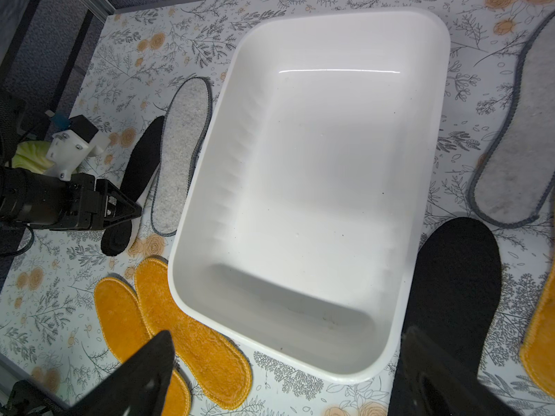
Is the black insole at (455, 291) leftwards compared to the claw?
No.
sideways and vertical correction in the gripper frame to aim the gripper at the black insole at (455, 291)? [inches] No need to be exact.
Right 7 inches / down 3 inches.
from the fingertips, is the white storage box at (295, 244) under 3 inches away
No.
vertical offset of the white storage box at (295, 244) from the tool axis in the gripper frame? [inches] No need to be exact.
Down 3 inches.
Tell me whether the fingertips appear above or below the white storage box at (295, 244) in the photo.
Below.
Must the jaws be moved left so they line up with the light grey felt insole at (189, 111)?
Yes.
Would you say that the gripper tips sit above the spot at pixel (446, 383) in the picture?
Yes.
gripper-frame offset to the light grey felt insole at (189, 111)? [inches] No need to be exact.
Left 7 inches / up 2 inches / forward 15 inches.
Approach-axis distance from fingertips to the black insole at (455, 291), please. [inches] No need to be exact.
5 inches.
